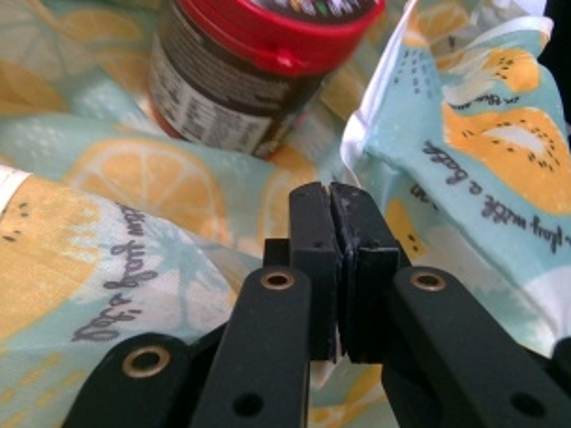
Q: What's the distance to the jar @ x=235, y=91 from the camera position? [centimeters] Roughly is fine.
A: It's 12 cm away.
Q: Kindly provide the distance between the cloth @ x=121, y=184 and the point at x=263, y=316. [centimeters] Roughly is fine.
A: I'd say 9 cm.
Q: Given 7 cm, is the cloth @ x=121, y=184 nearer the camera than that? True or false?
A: false
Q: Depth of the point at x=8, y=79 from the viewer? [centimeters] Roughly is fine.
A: It's about 14 cm away.
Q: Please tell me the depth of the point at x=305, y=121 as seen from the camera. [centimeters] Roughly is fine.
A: Close to 19 cm.
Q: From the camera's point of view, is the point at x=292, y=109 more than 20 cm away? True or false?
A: false
